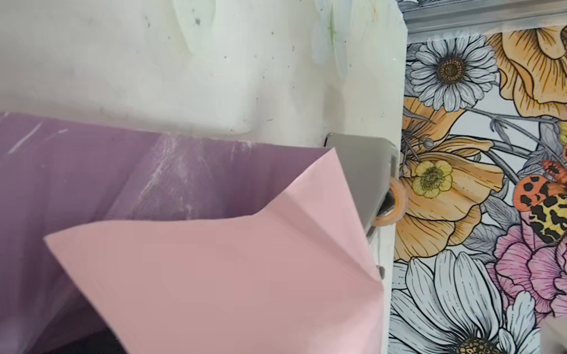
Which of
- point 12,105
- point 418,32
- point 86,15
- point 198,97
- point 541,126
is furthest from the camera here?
point 418,32

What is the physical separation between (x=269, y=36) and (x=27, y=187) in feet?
0.557

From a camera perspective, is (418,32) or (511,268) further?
(418,32)

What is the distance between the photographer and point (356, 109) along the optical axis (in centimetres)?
41.1

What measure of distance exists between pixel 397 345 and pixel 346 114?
47.3 centimetres

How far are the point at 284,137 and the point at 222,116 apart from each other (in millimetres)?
75

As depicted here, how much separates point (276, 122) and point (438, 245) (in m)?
0.517

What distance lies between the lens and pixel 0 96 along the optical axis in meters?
0.096

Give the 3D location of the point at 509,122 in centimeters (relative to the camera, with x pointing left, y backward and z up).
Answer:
(-33.4, -64.7, 7.9)

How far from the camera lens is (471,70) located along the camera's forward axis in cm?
67.0

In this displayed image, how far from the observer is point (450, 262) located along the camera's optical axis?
2.199 feet

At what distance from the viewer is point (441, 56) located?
69.0cm

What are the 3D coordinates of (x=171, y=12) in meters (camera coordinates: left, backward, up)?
(0.049, -0.157, 0.066)

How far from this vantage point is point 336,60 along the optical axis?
346mm

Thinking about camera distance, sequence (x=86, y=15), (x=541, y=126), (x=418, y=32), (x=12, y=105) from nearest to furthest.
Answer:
(x=12, y=105) → (x=86, y=15) → (x=541, y=126) → (x=418, y=32)

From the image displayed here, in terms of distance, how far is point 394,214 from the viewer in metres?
0.329

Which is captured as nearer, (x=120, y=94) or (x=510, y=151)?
(x=120, y=94)

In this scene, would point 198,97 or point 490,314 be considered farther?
point 490,314

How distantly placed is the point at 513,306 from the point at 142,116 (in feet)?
2.154

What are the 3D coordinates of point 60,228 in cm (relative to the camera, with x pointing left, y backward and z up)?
(7.3, -11.4, -1.6)

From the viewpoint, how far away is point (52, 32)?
0.356 feet

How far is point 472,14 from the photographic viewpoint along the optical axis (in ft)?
2.132

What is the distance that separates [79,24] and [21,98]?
0.032 m
